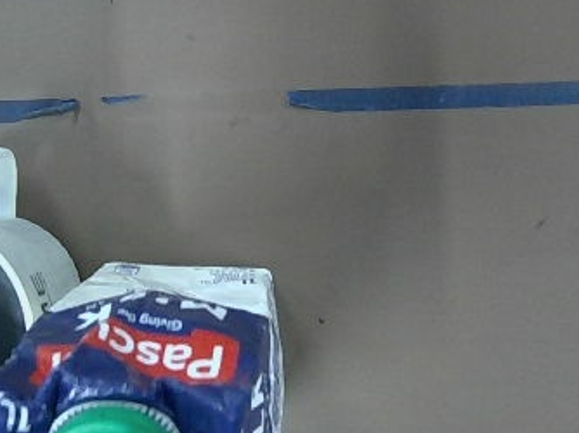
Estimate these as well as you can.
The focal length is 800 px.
the surface at (26, 9) depth estimate: 35.1cm
the surface at (465, 129) compared to the surface at (226, 432), nearer: the surface at (226, 432)
the surface at (455, 416) camera depth: 36.9cm
distance camera to the surface at (455, 352): 36.8cm
distance between the surface at (143, 9) and the surface at (9, 309): 14.7cm
distance camera to the surface at (143, 9): 35.3cm
spatial distance the surface at (26, 9) to the surface at (455, 416): 26.6cm
Euclidean distance the surface at (465, 129) to the surface at (226, 432): 22.6cm
